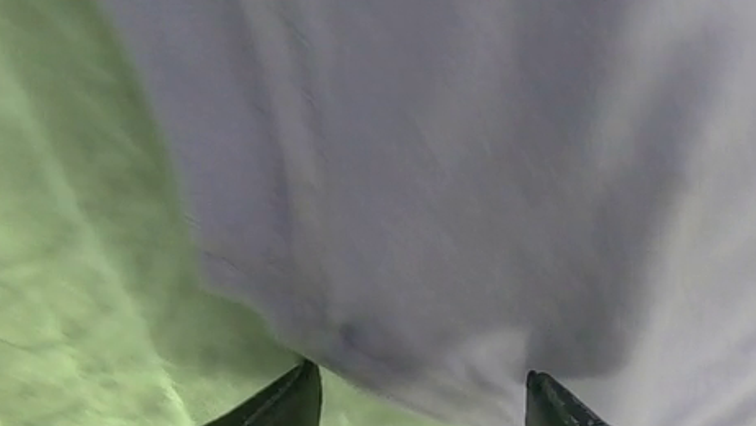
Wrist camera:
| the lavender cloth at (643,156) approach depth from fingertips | 1.5 cm |
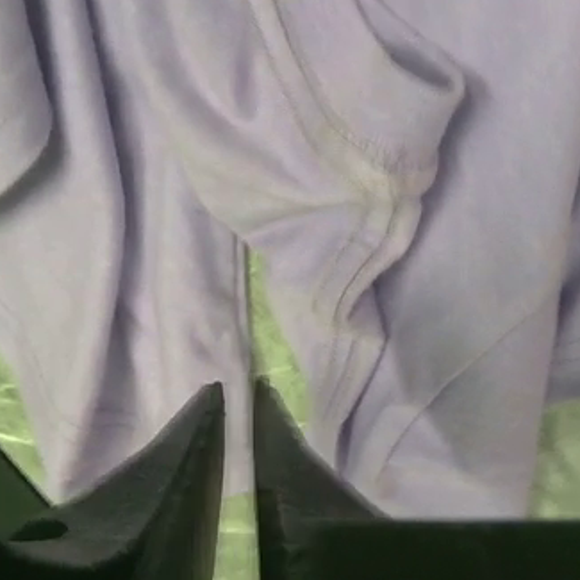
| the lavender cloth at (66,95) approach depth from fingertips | 8.8 cm |
